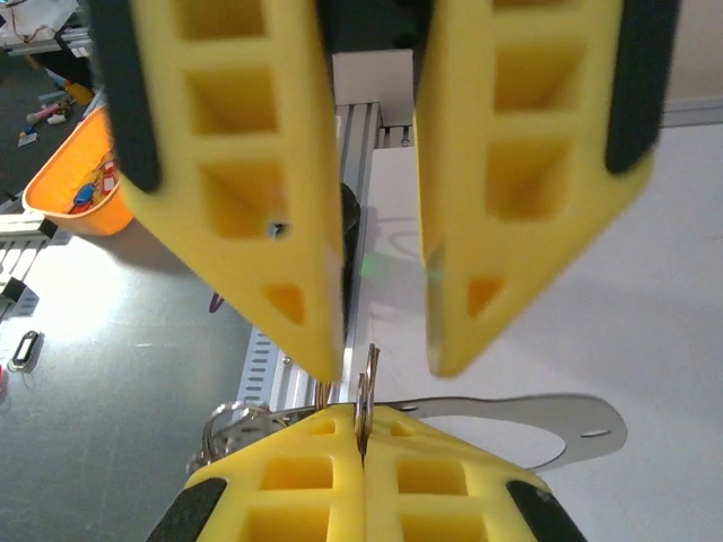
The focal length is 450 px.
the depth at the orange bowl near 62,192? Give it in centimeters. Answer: I'd say 71.0cm.
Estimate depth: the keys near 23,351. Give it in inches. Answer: That's 22.9in.
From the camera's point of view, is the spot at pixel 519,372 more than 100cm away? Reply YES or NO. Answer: NO
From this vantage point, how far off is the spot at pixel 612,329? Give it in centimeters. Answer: The depth is 46.3cm.
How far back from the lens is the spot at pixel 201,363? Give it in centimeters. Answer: Close to 53.1cm.
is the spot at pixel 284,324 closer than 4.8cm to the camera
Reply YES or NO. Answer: NO
